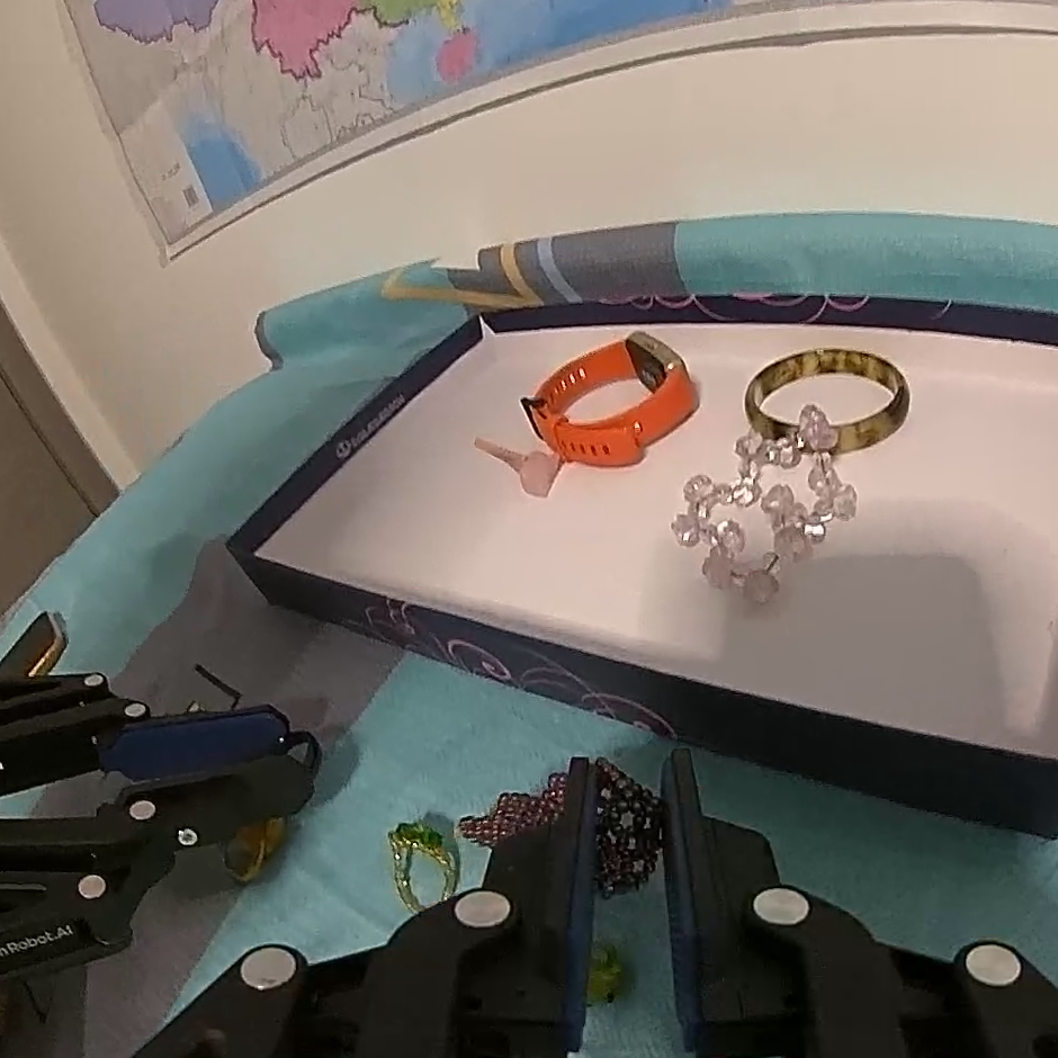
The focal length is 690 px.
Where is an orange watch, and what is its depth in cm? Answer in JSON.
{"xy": [616, 440], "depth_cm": 24.3}
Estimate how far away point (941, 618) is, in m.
0.170
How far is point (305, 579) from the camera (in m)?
0.219
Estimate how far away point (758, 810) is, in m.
0.151
